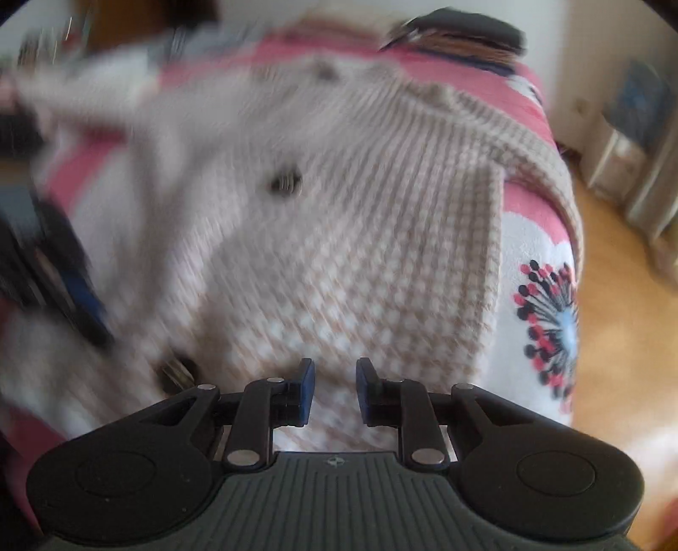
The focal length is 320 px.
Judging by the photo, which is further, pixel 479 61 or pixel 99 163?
pixel 479 61

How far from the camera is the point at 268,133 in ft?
1.034

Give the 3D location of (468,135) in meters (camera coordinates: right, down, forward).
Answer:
(0.147, -0.176, 0.303)

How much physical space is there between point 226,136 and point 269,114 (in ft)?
0.208

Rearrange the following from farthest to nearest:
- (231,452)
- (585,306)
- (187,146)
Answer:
(585,306)
(187,146)
(231,452)

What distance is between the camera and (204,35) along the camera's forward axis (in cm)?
60.3

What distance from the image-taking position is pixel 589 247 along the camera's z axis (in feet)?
3.039

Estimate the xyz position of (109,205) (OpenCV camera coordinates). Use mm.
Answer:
(-247, -94, 269)

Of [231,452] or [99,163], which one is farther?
[99,163]

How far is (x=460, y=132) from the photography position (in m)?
0.306

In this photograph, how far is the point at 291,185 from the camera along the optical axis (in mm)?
265

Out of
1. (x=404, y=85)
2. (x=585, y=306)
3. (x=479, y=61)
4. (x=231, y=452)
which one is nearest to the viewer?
(x=231, y=452)

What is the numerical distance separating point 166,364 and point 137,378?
26 mm

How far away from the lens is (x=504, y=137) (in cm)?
30.5

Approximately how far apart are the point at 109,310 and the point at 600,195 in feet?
5.928

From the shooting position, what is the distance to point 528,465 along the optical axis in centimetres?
5.0

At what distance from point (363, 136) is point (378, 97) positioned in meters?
0.119

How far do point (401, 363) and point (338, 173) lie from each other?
0.181 m

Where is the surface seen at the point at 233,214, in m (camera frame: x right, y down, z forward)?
(-0.086, -0.065, 0.248)

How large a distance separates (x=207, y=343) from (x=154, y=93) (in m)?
0.597

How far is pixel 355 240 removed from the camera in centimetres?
23.6

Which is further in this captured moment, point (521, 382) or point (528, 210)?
point (528, 210)

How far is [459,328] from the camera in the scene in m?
0.189
